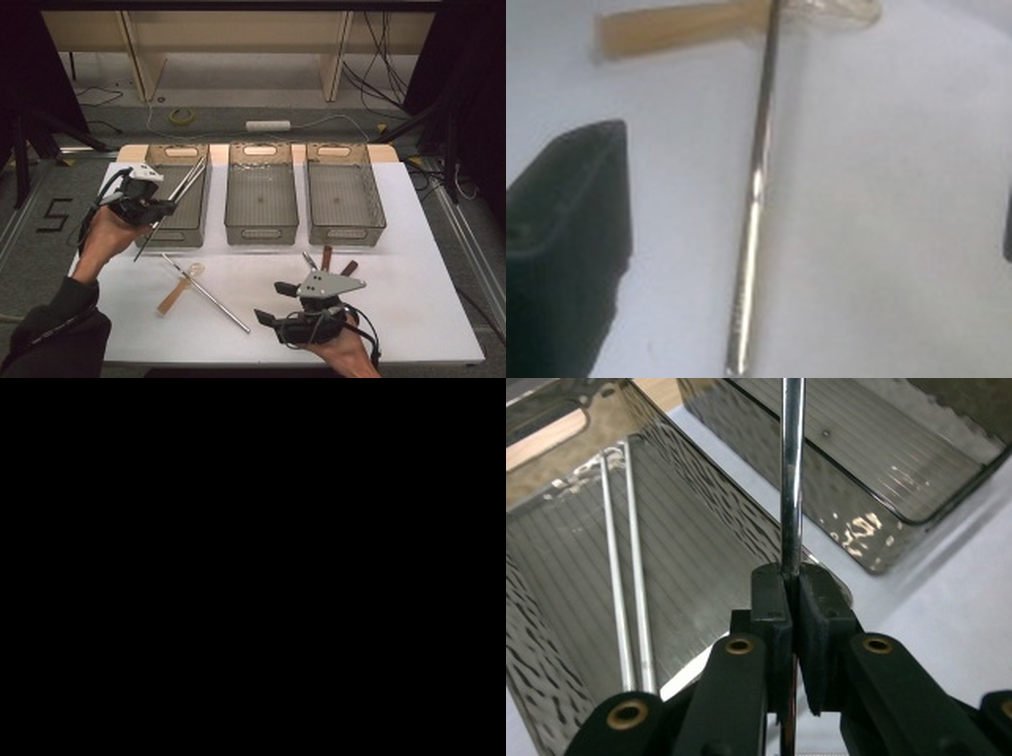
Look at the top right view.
Prompt: How far does the wooden handle @ (725, 22) sit from the spot at pixel (565, 322)?
Response: I get 235 mm.

Prompt: Estimate the real-world distance between the spot at pixel (792, 207) and the spot at pixel (901, 300).
Response: About 50 mm, straight-line.

Prompt: Going by depth from the camera, is the spot at pixel (577, 279) the nearer one relative to the wooden handle @ (725, 22)?
Response: yes

Prompt: Depth to the spot at pixel (662, 19), please.
Response: That's 294 mm.

Prompt: Let me know the depth of the spot at pixel (565, 322).
Response: It's roughly 74 mm from the lens.

Prompt: From the camera, how far is the spot at pixel (792, 207)?
Response: It's 230 mm away.

